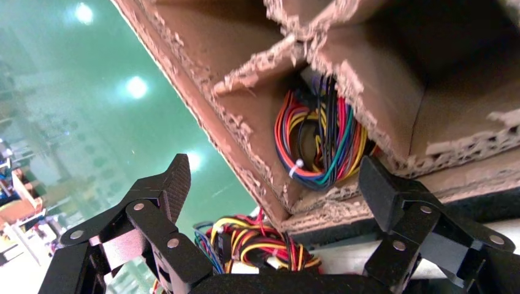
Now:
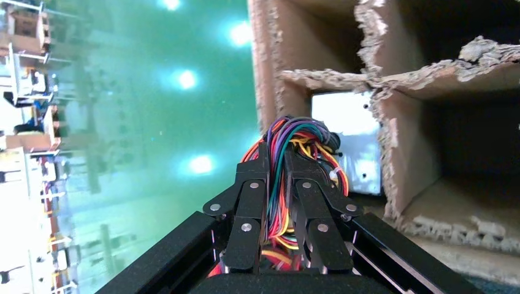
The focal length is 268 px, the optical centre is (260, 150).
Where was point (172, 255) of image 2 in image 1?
on the gripper
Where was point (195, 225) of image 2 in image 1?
on the gripper
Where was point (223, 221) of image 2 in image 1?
on the gripper
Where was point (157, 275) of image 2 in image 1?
on the gripper
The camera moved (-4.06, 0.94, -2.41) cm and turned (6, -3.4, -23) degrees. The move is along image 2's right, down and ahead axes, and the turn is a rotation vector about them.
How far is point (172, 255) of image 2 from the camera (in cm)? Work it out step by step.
Same point in image 1: it moves with the camera, so can't triangulate
Depth: about 8.2 cm
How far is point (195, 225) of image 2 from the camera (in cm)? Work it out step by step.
Same point in image 1: it moves with the camera, so can't triangulate
Depth: about 9.6 cm
